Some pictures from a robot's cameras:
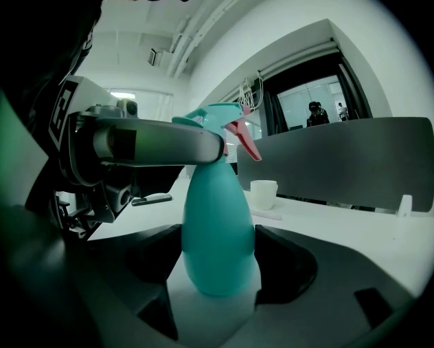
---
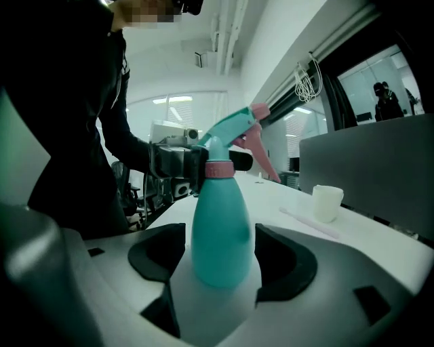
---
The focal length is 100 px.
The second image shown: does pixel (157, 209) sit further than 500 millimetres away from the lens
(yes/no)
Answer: yes
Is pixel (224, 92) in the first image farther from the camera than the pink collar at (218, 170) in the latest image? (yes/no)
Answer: yes
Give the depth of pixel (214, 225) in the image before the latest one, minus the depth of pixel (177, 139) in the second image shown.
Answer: -94 millimetres
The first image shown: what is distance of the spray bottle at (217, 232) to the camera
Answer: 66 millimetres
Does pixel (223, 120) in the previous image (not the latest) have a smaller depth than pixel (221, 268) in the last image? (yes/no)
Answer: no
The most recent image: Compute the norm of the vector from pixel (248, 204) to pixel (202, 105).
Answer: 2009 millimetres
